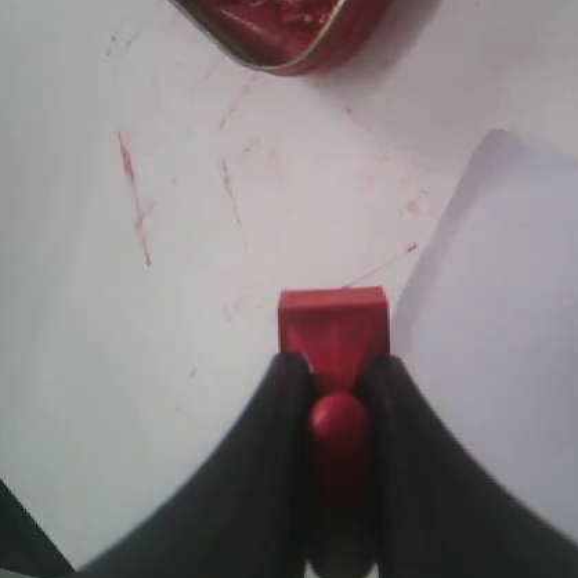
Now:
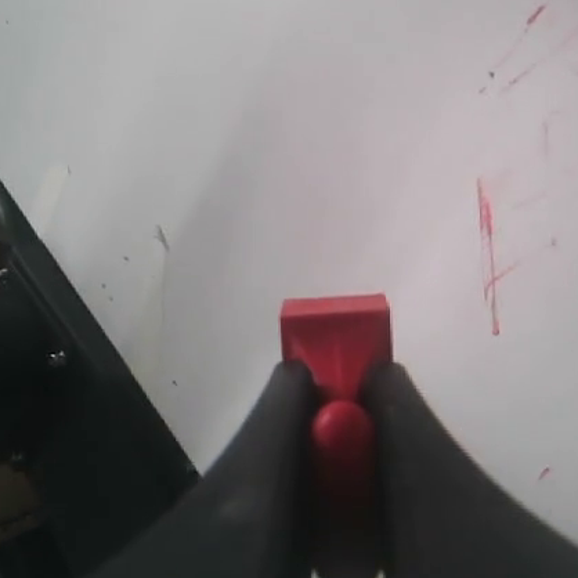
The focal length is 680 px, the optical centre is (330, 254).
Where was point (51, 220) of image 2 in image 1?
out of view
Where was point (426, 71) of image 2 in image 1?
[68, 39]
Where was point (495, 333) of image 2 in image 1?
[147, 264]
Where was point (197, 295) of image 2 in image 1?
out of view
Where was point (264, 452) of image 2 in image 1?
on the gripper
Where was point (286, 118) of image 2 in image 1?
out of view
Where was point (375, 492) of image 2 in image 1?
on the gripper
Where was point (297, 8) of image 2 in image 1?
out of view
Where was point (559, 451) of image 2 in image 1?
[198, 352]
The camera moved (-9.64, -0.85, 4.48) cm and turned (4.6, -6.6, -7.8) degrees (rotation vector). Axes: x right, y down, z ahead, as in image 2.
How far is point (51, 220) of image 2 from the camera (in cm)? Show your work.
In image 1: out of view, so can't triangulate
Depth by eye ≈ 39.7 cm
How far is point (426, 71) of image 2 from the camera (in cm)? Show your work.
In image 1: (68, 39)
Lens distortion: small
Without the rotation = (68, 39) rotated by (-4.6, 6.6, 7.8) degrees = (185, 77)
Shift in x = 185 - 426 = -241 px
Pixels from centre = 185 - 330 = -145 px
Depth = (focal length * move right - pixels from centre * move ahead) / shift = (680 * (-9.64) - (-145) * 4.48) / (-241) = (-6555.2 - (-649.6)) / (-241) = -5905.6 / (-241) = 24.5 cm
